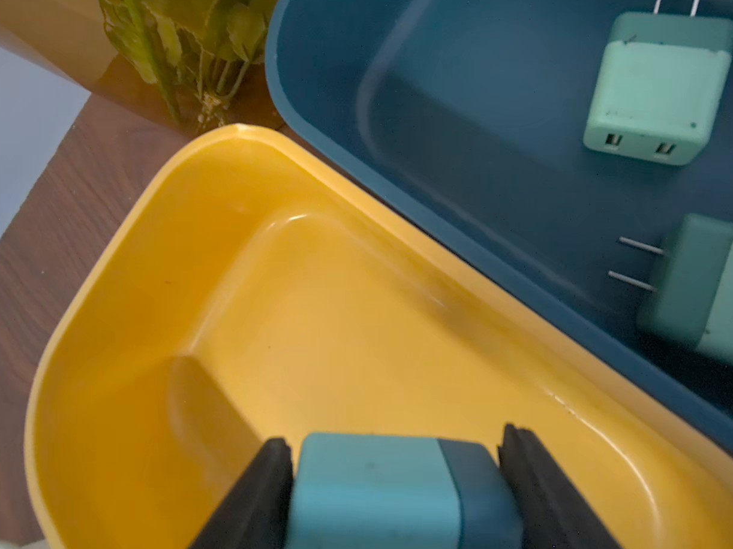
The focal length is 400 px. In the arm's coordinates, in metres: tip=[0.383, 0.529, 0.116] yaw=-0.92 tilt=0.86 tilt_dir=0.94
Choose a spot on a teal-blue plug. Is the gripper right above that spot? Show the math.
Teal-blue plug: at (374, 503)
Where the gripper would land: (385, 459)
Gap right in the picture ≈ 0.007 m, ignoring height (the point only appears left of the landing spot because of the viewpoint)
Gap up in the picture ≈ -0.002 m
Picture right, in the arm's axes = (cos(yaw), sin(yaw)) = (cos(-0.92), sin(-0.92)) = (0.606, -0.796)
Picture up, in the arm's axes = (-sin(yaw), cos(yaw)) = (0.796, 0.606)
Move = gap right · picture right + gap up · picture up = 0.007 · (0.606, -0.796) + (-0.002) · (0.796, 0.606) = (0.003, -0.007) m
New position = tip + move = (0.383, 0.529) + (0.003, -0.007) = (0.386, 0.522) m
Distance to move = √(0.003² + (-0.007)²) = 0.008 m
Lined up (within 0.02 m)? 0.008 < 0.02, so yes
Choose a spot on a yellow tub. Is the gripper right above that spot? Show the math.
Yellow tub: at (320, 266)
Where the gripper would land: (385, 459)
Gap right in the picture ≈ -0.064 m
Gap up in the picture ≈ 0.070 m
Picture right, in the arm's axes = (cos(yaw), sin(yaw)) = (cos(-0.92), sin(-0.92)) = (0.606, -0.796)
Picture up, in the arm's axes = (-sin(yaw), cos(yaw)) = (0.796, 0.606)
Move = gap right · picture right + gap up · picture up = -0.064 · (0.606, -0.796) + 0.070 · (0.796, 0.606) = (0.017, 0.093) m
New position = tip + move = (0.383, 0.529) + (0.017, 0.093) = (0.400, 0.622) m
Distance to move = √(0.017² + 0.093²) = 0.095 m
Lined up (within 0.02 m)? 0.095 ≥ 0.02, so no
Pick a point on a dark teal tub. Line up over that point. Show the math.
Dark teal tub: at (475, 54)
Where the gripper would land: (385, 459)
Gap right in the picture ≈ 0.025 m
Gap up in the picture ≈ 0.175 m
Picture right, in the arm's axes = (cos(yaw), sin(yaw)) = (cos(-0.92), sin(-0.92)) = (0.606, -0.796)
Picture up, in the arm's axes = (-sin(yaw), cos(yaw)) = (0.796, 0.606)
Move = gap right · picture right + gap up · picture up = 0.025 · (0.606, -0.796) + 0.175 · (0.796, 0.606) = (0.154, 0.086) m
New position = tip + move = (0.383, 0.529) + (0.154, 0.086) = (0.537, 0.615) m
Distance to move = √(0.154² + 0.086²) = 0.176 m
Lined up already (within 0.02 m)? 0.176 ≥ 0.02, so no
